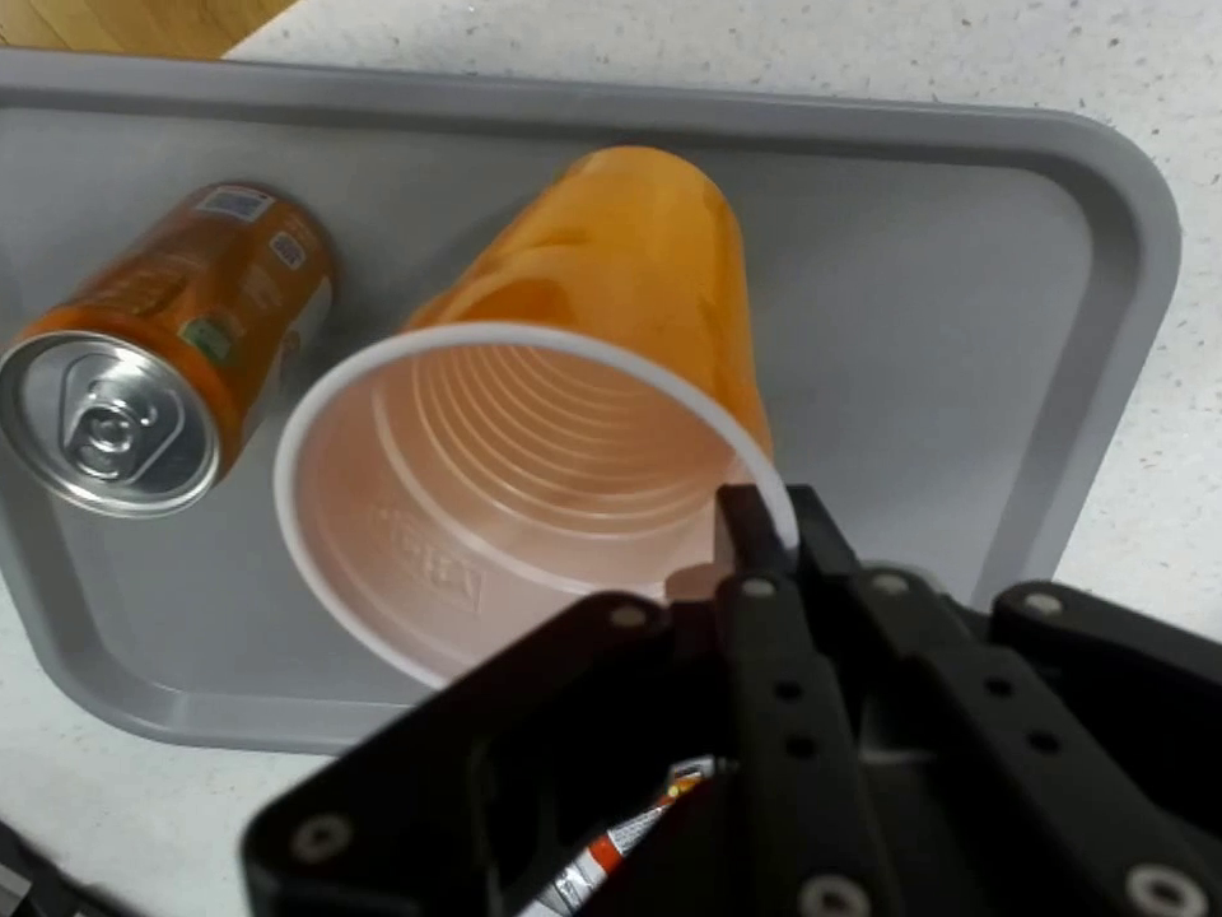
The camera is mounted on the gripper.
Roughly how long would you say the orange soda can @ (138, 380) is? Use cm.
10.9 centimetres

What gripper opening do I need for the orange soda can @ (138, 380)? Use cm.
5.6 centimetres

Not the pixel distance, the real one: how far is the orange plastic cup @ (511, 450) from the gray tray @ (964, 237)? Use cm.
17.7 centimetres

Compare the depth of the orange plastic cup @ (511, 450) and the gray tray @ (964, 237); which is closer to the camera?
the orange plastic cup

